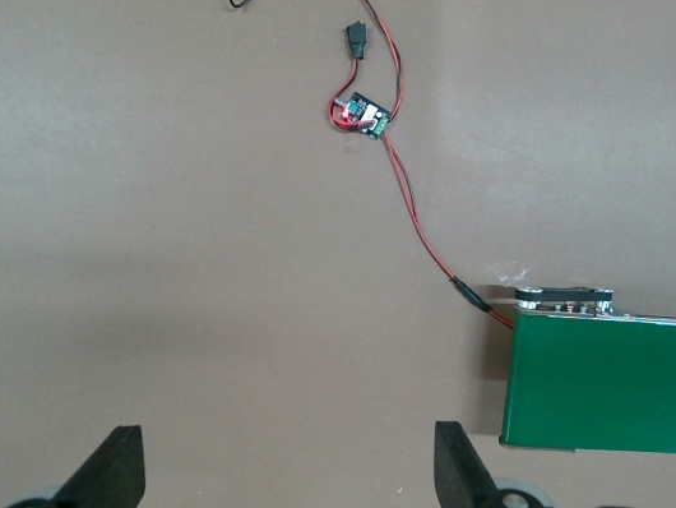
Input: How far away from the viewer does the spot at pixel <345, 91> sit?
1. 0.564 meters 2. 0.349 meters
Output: 1
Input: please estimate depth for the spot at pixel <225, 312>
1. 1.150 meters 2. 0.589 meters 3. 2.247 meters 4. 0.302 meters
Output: 2
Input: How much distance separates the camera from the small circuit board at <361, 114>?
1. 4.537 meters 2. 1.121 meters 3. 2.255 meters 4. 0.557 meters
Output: 4
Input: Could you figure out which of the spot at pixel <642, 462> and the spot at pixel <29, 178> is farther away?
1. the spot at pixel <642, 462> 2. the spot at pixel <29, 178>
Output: 1
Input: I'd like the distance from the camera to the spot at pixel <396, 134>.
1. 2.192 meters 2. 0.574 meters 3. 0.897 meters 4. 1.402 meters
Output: 2
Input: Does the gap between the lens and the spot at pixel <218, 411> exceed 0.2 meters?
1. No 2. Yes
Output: 2
